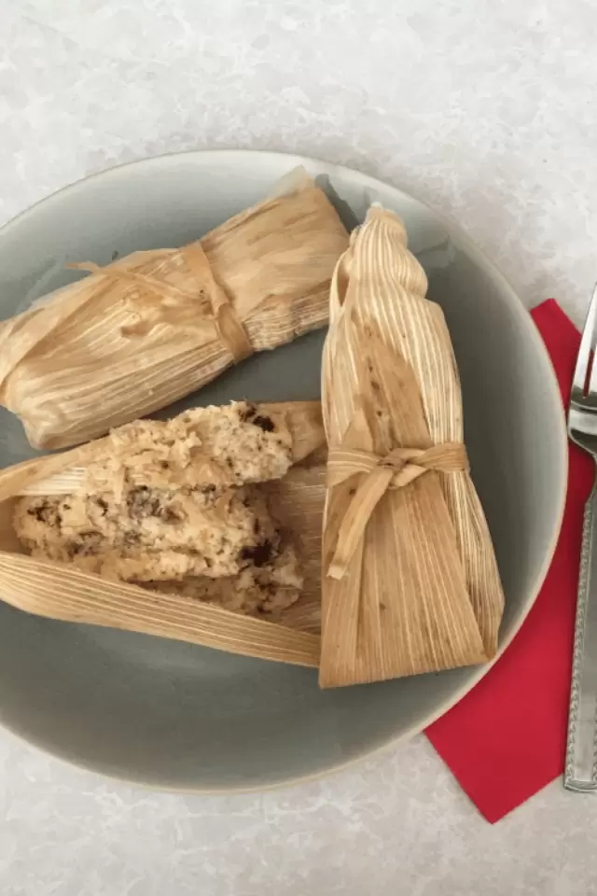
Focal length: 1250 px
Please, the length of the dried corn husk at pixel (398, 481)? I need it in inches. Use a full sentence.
Physically, the dried corn husk at pixel (398, 481) is about 6.5 in in length.
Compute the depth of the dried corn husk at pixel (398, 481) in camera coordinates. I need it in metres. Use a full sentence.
From the viewpoint of this photo, the dried corn husk at pixel (398, 481) is 0.439 m away.
